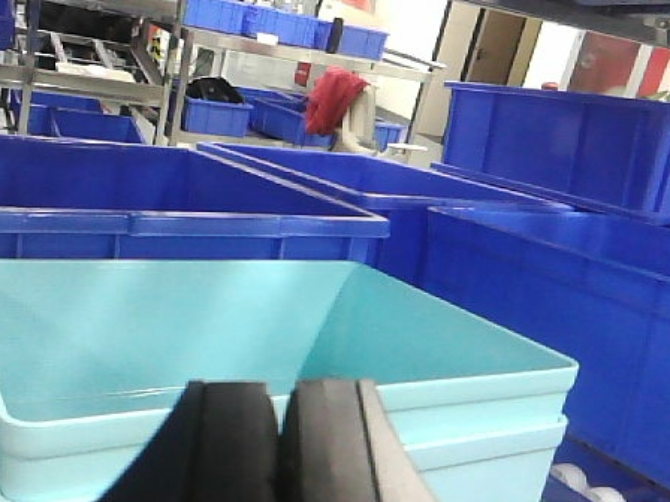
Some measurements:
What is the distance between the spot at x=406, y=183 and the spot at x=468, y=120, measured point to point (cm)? I'd say 22 centimetres.
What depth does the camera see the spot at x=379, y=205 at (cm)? Estimated at 83 centimetres.
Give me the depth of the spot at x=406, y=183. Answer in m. That's 1.20 metres.
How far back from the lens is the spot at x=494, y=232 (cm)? Roughly 79 centimetres.
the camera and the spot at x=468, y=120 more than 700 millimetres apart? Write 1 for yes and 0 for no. 1
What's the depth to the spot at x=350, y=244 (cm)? Close to 67 centimetres.
